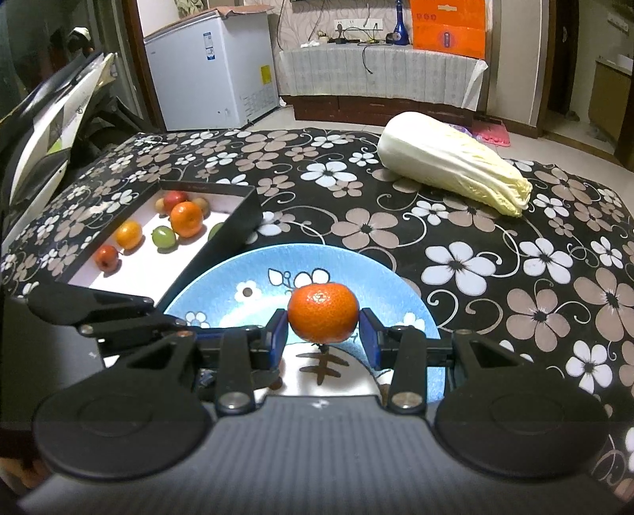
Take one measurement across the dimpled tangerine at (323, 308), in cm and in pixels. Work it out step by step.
Actual size ≈ 3.0 cm
Endpoints: (322, 283), (325, 344)
Size in pixels = √((325 − 322)² + (344 − 283)²) = 61 px
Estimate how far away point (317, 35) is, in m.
1.741
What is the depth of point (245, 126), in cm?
185.7
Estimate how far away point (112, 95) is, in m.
1.007
